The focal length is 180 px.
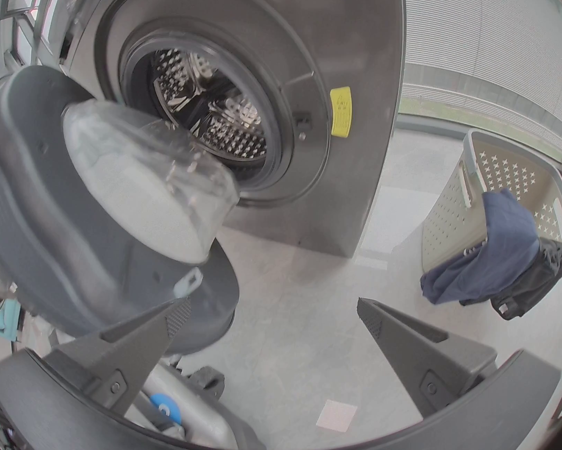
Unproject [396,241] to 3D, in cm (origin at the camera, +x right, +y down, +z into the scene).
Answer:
(38.0, 5.9, 54.4)

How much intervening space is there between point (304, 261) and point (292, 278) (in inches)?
2.62

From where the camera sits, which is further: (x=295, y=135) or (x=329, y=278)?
(x=329, y=278)

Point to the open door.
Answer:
[75, 220]

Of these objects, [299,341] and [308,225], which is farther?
[299,341]

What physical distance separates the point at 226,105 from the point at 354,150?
0.525m

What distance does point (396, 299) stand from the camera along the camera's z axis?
466mm

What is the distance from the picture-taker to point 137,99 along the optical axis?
227 mm

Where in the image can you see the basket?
(524,172)

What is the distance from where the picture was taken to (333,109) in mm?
159

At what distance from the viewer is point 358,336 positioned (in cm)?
45.0

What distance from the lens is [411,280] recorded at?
1.568ft

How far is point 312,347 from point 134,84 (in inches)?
28.77

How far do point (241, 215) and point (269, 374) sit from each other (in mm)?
485

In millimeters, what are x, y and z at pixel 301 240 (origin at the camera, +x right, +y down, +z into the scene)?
(61, 47, 534)

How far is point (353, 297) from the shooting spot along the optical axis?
0.504 m

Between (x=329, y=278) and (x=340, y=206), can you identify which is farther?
(x=329, y=278)

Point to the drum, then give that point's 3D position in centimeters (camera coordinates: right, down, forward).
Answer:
(214, 110), at (-23.0, -40.0, 53.1)

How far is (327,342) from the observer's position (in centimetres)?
46.3

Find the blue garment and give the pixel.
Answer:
(489, 255)

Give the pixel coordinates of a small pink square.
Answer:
(335, 416)

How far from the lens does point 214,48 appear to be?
129 millimetres
